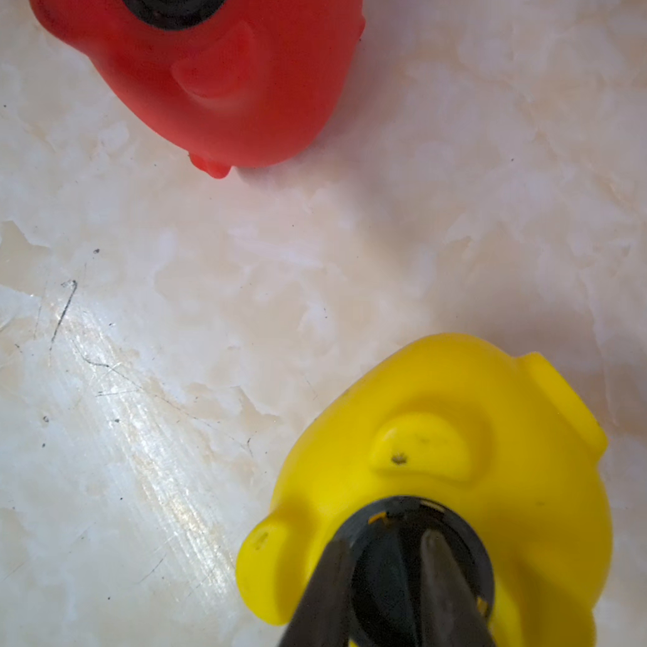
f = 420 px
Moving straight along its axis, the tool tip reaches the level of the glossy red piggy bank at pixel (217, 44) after 91 mm.
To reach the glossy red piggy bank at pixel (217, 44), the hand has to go left.
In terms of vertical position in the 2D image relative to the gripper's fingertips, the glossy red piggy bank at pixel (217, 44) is further up.
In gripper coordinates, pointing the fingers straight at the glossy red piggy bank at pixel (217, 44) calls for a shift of 53 mm left and 101 mm up.
